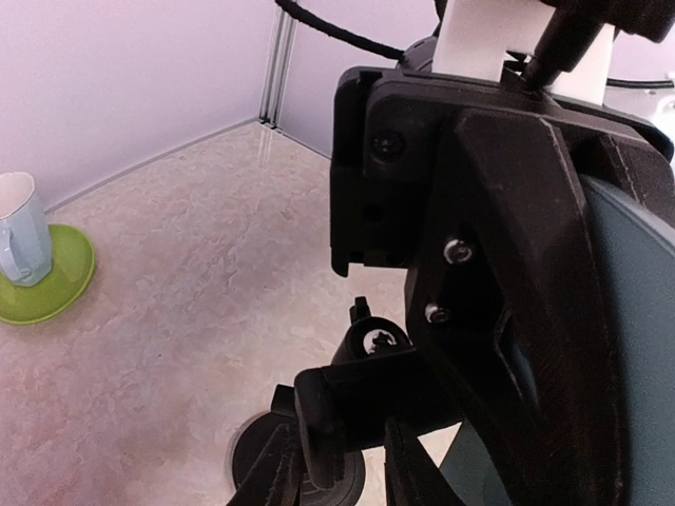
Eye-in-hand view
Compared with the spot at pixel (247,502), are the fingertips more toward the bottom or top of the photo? Top.
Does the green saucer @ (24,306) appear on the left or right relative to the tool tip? Left.
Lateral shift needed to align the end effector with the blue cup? 0.304 m to the left.
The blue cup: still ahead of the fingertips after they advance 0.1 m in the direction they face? Yes.
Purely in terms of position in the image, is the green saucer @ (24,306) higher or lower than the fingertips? Higher.
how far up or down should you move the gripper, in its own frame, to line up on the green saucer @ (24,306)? 0.096 m down.
